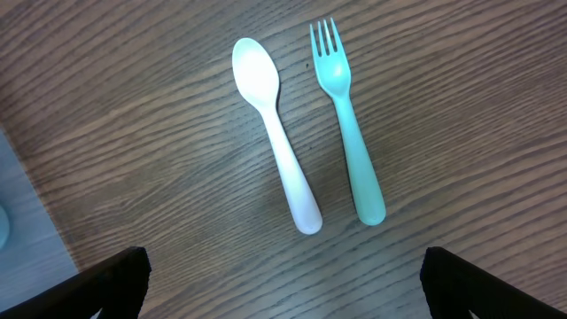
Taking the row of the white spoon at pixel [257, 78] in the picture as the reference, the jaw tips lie below it.
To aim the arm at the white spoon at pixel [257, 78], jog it 1.9 centimetres to the left and 3.6 centimetres up.
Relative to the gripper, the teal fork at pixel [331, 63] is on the right.
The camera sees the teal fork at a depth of 21.6 centimetres.
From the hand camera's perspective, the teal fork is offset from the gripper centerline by 4.6 centimetres up.
